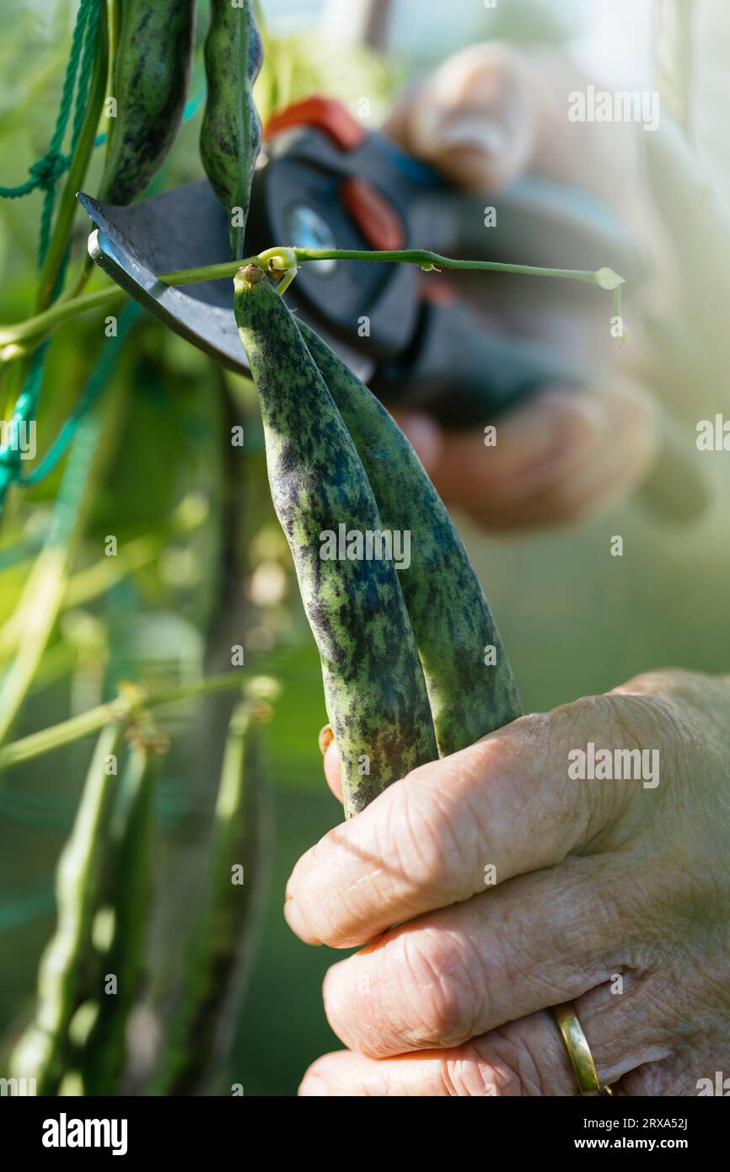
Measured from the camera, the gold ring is 23.7 cm away.
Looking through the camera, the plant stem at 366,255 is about 21.1 cm away.
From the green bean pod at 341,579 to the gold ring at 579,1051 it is 8.7 cm.
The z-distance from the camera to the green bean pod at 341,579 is 21.7 cm.
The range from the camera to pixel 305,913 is 23.7 cm.
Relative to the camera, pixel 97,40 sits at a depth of 24.7 cm.
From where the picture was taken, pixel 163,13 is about 23.9 cm away.
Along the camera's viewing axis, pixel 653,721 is 25.0 cm out.
